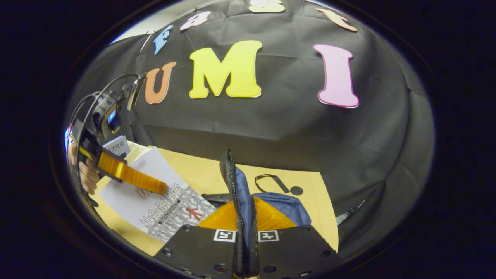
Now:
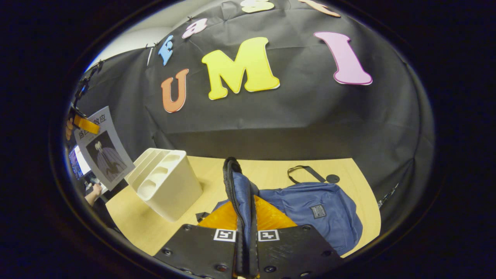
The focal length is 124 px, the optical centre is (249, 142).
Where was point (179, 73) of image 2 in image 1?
[166, 65]
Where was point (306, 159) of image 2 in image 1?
[275, 168]
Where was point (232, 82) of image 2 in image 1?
[214, 83]
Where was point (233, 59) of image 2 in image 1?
[220, 60]
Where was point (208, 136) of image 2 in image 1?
[183, 134]
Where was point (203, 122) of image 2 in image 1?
[180, 119]
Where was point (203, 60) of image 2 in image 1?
[191, 56]
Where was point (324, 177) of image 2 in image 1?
[289, 188]
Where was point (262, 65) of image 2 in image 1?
[248, 71]
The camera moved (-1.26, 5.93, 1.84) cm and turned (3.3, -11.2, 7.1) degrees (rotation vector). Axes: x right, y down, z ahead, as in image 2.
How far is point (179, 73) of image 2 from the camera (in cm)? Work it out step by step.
In image 1: (166, 65)
Lens distortion: too large to triangulate
Estimated depth ≈ 56.7 cm
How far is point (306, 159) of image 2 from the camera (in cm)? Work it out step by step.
In image 1: (275, 168)
Lens distortion: too large to triangulate
Estimated depth ≈ 50.7 cm
